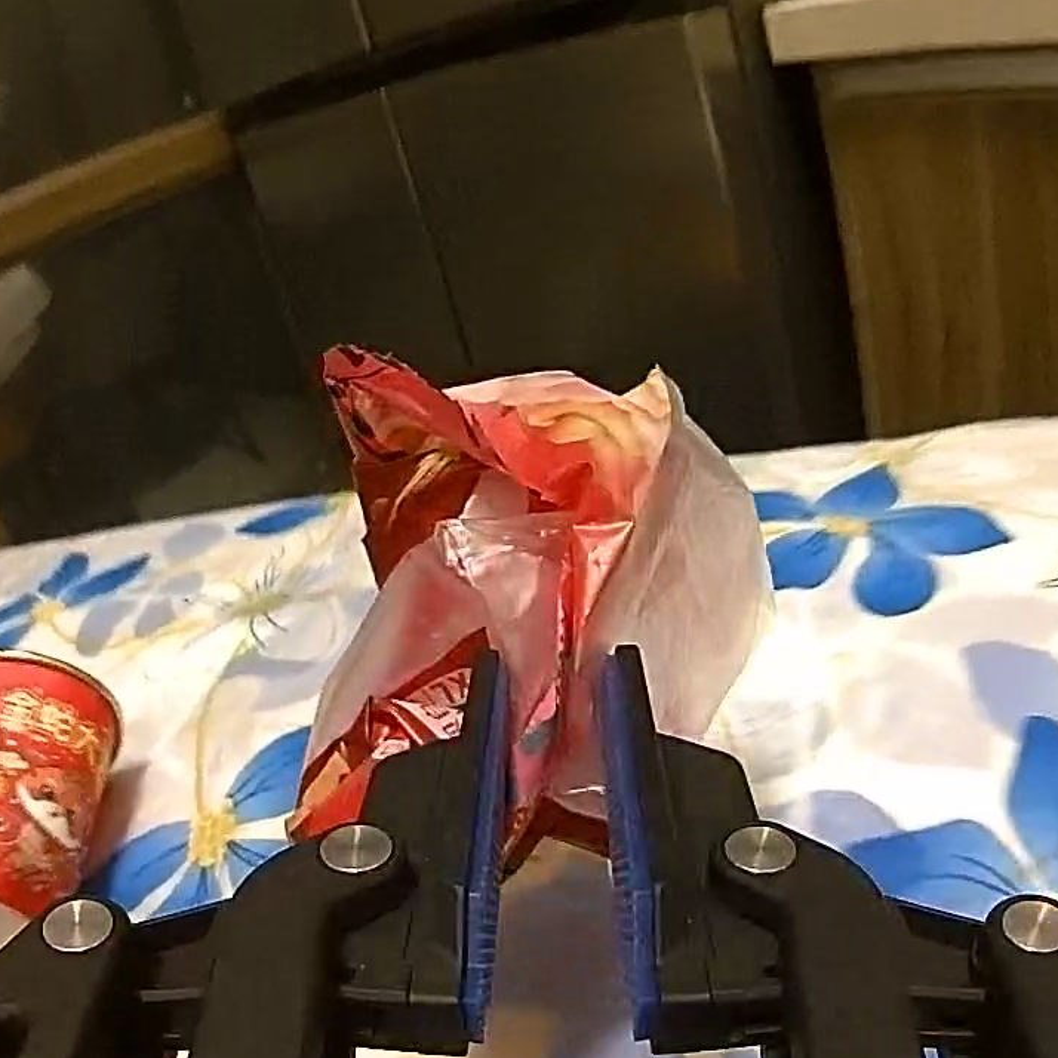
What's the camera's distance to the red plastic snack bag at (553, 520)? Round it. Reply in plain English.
Measured from the camera, the red plastic snack bag at (553, 520) is 14 cm away.
